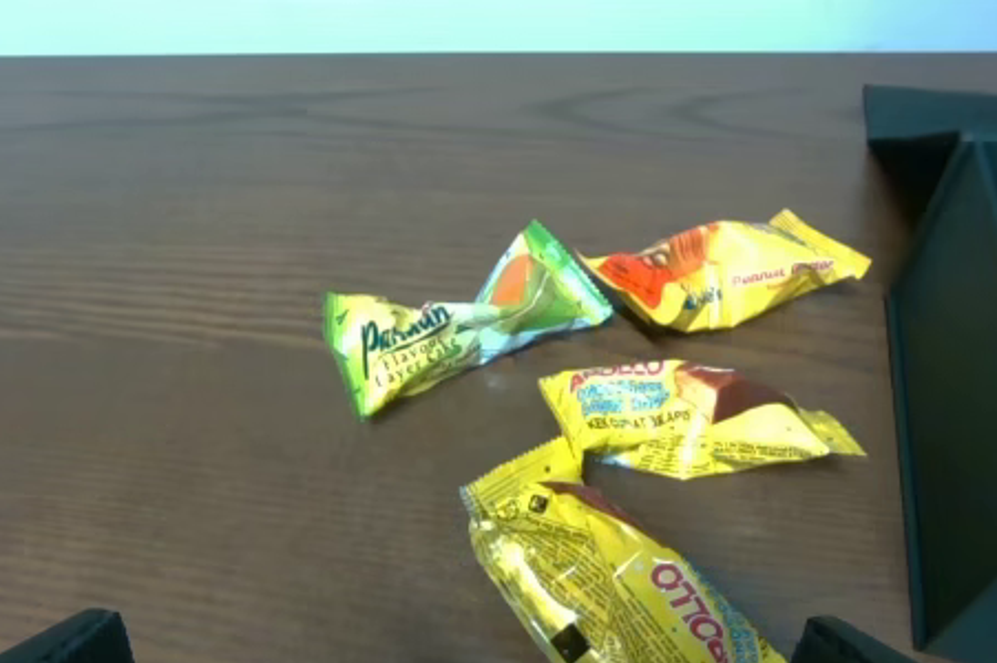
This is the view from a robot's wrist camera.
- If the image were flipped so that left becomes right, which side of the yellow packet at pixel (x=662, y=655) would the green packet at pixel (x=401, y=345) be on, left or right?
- Right
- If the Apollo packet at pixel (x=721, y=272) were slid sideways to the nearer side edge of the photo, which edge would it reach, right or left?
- Right
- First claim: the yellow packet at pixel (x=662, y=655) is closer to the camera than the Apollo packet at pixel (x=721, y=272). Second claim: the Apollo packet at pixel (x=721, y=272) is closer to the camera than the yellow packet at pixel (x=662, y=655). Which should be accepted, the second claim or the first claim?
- The first claim
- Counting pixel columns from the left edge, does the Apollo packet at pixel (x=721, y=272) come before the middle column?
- No
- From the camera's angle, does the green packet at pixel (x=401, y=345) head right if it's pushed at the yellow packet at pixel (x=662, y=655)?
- Yes
